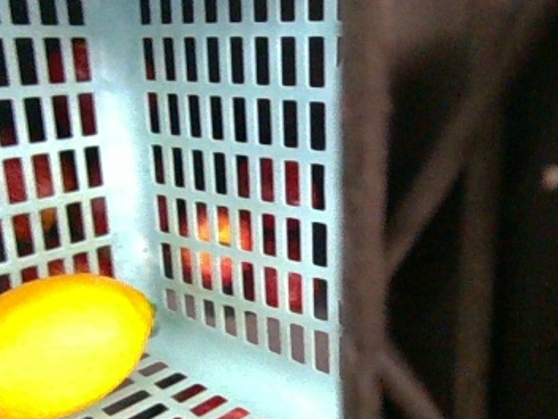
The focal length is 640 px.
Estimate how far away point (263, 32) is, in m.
0.267
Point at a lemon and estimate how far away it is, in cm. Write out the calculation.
Position in the image: (43, 351)
Edges: (18, 288), (79, 410)
Size in the image = sqrt((79 - 18)**2 + (410 - 288)**2) = 136 px
Actual size ~ 6.0 cm
Depth = focal length * actual size / size in the image = 640 * 6.0 / 136 = 28.2 cm
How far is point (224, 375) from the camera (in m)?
0.312
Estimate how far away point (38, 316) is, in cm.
26.8
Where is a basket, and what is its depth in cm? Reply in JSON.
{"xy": [95, 27], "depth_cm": 30.2}
